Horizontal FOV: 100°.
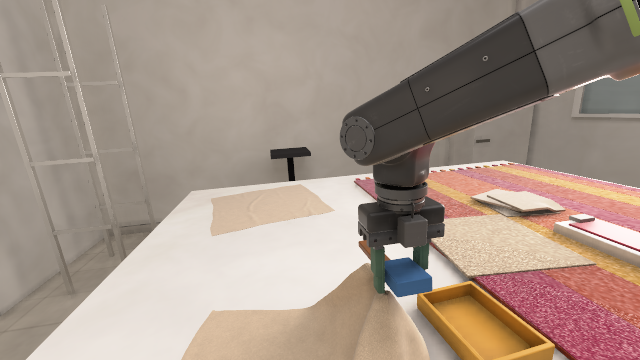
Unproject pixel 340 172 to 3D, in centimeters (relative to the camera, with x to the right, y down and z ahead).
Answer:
(23.0, -8.4, 304.7)

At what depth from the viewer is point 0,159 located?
5.782ft

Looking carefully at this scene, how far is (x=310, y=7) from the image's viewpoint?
102.21 inches

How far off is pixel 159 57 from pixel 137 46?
7.48 inches

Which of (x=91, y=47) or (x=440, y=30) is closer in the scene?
(x=91, y=47)

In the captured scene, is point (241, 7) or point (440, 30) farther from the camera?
point (440, 30)

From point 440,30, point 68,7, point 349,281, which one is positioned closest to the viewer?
point 349,281

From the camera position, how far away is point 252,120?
2747 millimetres

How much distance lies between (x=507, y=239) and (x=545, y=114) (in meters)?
2.821

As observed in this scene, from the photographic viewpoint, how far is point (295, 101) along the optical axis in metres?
2.777

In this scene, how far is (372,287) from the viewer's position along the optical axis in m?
0.432

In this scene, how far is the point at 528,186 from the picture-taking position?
1.170m

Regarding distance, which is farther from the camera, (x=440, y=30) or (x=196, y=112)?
(x=440, y=30)

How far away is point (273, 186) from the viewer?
144.1cm

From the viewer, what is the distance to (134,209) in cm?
274.7

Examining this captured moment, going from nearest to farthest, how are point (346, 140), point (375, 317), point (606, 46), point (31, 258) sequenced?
1. point (606, 46)
2. point (346, 140)
3. point (375, 317)
4. point (31, 258)

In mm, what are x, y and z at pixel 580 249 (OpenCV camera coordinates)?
(645, 172, 671)

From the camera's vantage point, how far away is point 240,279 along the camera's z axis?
64.7 cm

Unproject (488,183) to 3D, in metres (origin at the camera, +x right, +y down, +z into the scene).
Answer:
(0.773, 0.016, 1.244)

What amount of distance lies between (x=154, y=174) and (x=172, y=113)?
0.637m

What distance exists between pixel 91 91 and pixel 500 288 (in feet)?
10.625

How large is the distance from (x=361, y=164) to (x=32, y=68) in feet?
9.784

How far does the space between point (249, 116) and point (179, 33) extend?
0.930 meters
